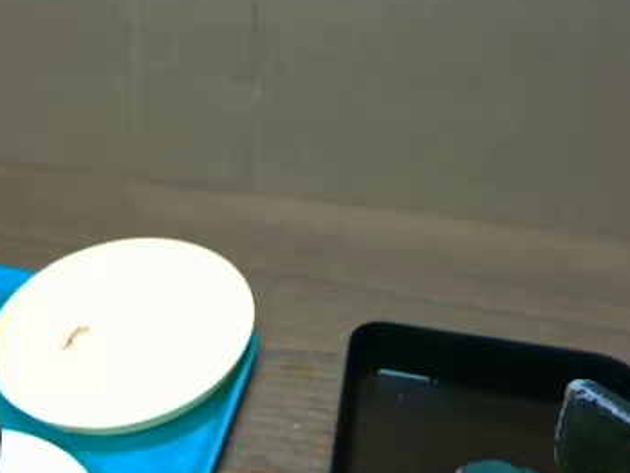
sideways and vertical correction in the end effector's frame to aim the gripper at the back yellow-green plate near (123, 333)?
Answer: left 12 centimeters, down 21 centimeters
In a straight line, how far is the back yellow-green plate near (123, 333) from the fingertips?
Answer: 37 centimeters
